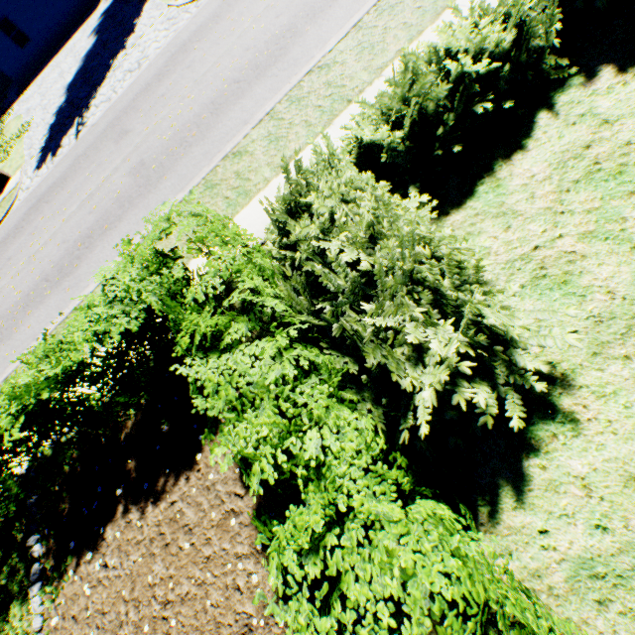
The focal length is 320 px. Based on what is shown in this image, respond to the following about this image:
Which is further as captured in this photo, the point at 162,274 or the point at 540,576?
the point at 162,274

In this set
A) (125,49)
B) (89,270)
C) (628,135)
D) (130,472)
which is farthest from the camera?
(125,49)

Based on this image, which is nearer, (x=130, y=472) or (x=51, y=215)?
(x=130, y=472)

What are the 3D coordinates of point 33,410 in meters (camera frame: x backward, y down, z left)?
(-4.59, 1.34, 4.11)

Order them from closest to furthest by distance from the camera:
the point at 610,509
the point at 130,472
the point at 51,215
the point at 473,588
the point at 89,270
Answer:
the point at 473,588, the point at 610,509, the point at 130,472, the point at 89,270, the point at 51,215

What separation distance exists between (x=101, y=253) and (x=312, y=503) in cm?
919

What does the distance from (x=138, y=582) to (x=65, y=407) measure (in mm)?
2852

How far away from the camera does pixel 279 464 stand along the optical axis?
105 inches

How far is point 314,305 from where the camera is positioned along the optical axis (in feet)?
12.8

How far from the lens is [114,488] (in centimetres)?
543

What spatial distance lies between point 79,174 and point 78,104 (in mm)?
6377

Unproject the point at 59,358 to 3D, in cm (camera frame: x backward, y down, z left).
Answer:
(-429, 56, 349)

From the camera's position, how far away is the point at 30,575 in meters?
5.40

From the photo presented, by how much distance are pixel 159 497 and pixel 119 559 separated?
3.50 feet

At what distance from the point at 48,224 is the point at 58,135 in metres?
6.51

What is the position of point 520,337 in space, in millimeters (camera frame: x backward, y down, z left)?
(-3135, 201, -2003)

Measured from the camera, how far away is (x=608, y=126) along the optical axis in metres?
3.99

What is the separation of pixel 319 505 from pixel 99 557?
5079mm

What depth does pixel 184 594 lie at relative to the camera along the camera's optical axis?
4234 millimetres

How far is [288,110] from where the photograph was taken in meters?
7.00

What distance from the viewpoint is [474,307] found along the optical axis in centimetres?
279

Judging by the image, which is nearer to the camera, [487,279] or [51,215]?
[487,279]

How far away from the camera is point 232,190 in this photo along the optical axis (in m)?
6.86
